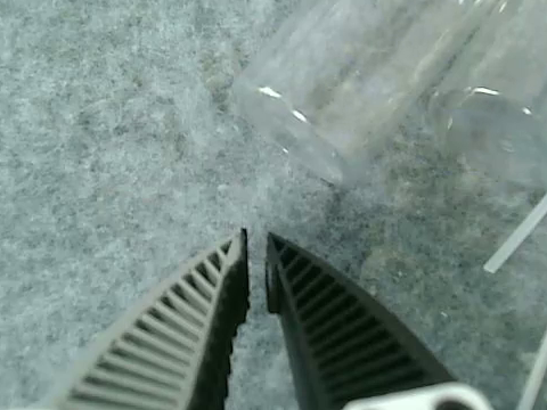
Seen from the camera, the spot at pixel [480, 149] lies at a depth of 144 mm.
The spot at pixel [480, 149] and the spot at pixel [333, 51] sit about 52 mm from each other.
The real-world distance between the spot at pixel [321, 379] and the spot at pixel [280, 58] is approximately 98 mm.
Given the spot at pixel [333, 51] and the spot at pixel [156, 383], the farther one from the lens is the spot at pixel [333, 51].
The spot at pixel [321, 379] lies at roughly 86 mm from the camera.
